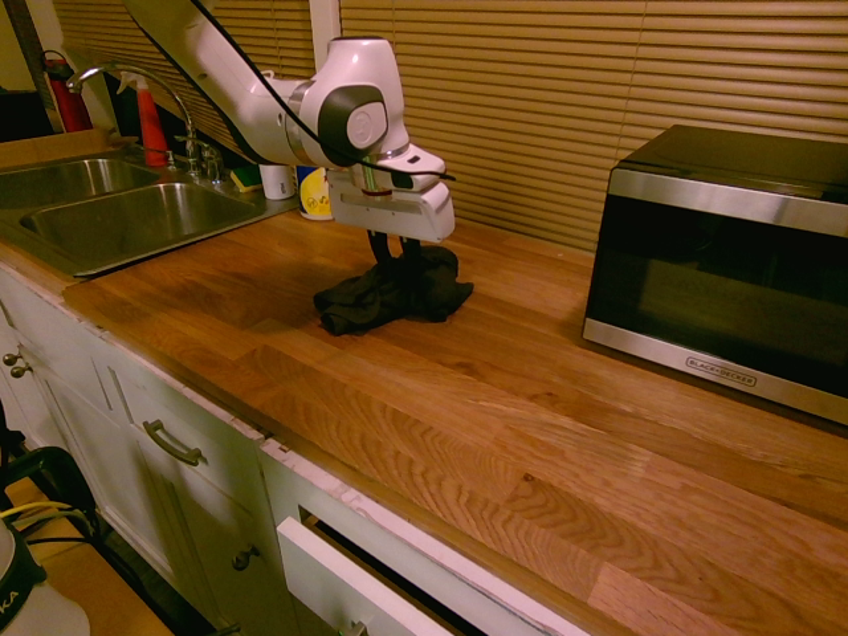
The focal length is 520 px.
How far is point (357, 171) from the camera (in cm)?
67.4
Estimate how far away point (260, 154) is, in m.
0.618
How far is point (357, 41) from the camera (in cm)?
58.3
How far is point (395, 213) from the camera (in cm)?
71.4
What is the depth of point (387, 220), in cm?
72.9
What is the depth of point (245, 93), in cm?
58.6
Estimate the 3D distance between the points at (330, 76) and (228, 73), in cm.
10.8
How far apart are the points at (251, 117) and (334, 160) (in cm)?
11.1
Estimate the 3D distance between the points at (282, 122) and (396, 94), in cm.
14.8
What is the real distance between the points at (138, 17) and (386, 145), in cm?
28.4
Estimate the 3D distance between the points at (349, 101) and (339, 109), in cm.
1.4
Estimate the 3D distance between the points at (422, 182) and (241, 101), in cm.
22.3
